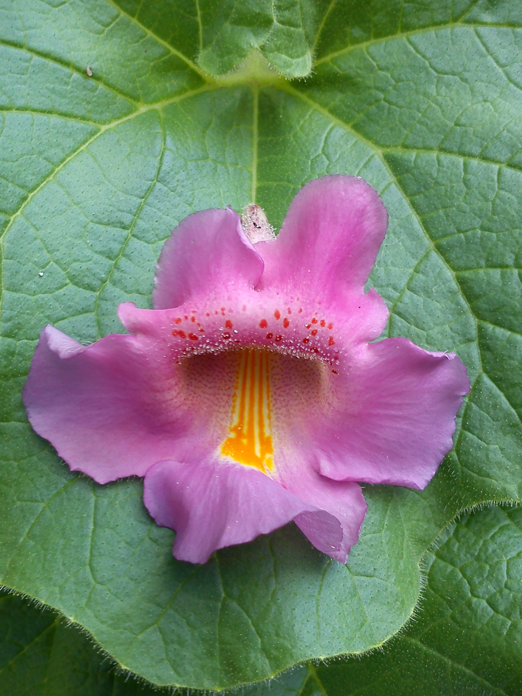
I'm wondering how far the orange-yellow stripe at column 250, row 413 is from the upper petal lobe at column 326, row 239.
2.4 cm
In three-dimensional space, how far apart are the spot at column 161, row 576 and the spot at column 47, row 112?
5.8 cm
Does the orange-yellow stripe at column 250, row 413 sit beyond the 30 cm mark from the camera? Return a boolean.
False
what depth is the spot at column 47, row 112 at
11.2 cm
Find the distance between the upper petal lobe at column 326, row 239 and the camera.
10.5 cm
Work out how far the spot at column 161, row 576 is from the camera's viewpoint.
10.8 cm
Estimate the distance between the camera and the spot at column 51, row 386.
10.5 cm
